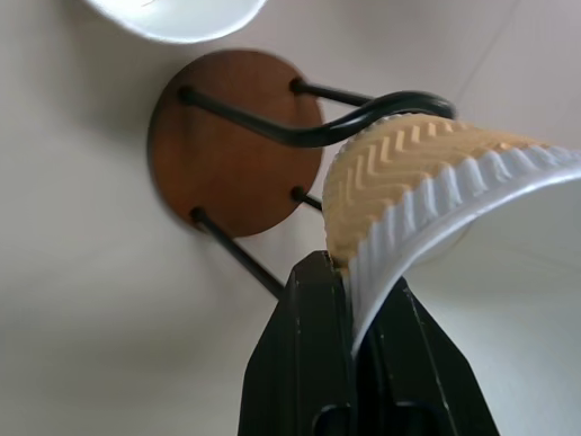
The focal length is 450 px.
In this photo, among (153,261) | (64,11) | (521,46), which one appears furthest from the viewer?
(521,46)

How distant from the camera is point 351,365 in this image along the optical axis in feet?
0.201

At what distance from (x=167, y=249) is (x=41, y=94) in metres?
0.103

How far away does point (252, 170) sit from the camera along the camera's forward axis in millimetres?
258

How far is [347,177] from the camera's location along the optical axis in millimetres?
101

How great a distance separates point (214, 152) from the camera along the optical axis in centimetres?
24.0

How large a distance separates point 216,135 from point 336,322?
187 millimetres

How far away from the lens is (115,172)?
0.733 feet

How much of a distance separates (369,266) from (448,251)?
7.1cm

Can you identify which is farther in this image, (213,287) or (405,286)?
(213,287)

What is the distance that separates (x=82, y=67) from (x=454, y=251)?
6.92 inches

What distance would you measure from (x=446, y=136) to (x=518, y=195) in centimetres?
3.0

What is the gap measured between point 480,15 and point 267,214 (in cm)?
21.8

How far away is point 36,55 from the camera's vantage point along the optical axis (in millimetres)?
186

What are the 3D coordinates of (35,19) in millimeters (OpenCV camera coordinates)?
(-106, -82, 182)

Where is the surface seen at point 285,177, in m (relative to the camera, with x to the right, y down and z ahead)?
(-0.003, -0.025, 0.274)

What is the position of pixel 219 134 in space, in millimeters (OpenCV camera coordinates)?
(-38, -44, 237)

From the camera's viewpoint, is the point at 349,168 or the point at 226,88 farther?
the point at 226,88

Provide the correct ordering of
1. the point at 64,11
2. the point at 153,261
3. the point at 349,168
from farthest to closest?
the point at 153,261
the point at 64,11
the point at 349,168

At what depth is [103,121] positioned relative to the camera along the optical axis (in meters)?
0.211

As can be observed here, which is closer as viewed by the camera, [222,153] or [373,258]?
[373,258]

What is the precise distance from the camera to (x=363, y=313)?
6.8 centimetres

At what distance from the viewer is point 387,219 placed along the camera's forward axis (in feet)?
0.236
